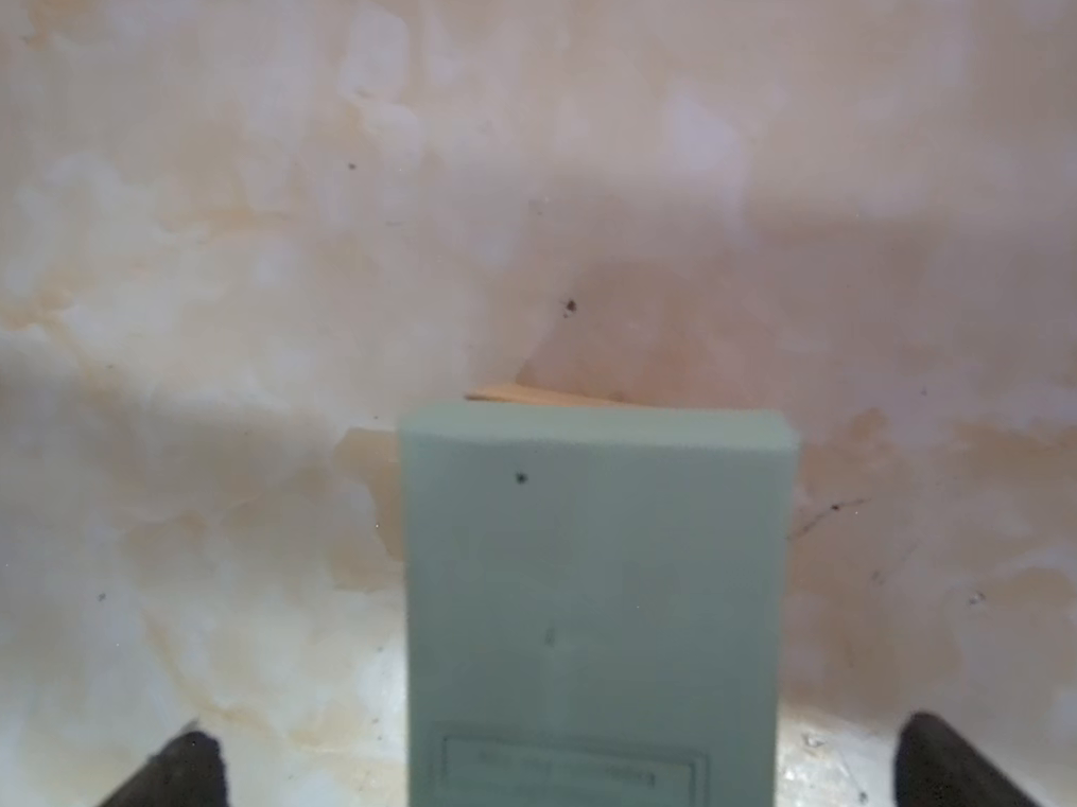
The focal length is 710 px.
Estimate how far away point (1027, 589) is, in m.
0.121
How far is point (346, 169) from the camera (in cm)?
14.1
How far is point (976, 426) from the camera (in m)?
0.122
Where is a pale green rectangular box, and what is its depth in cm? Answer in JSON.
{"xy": [594, 607], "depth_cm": 9.1}
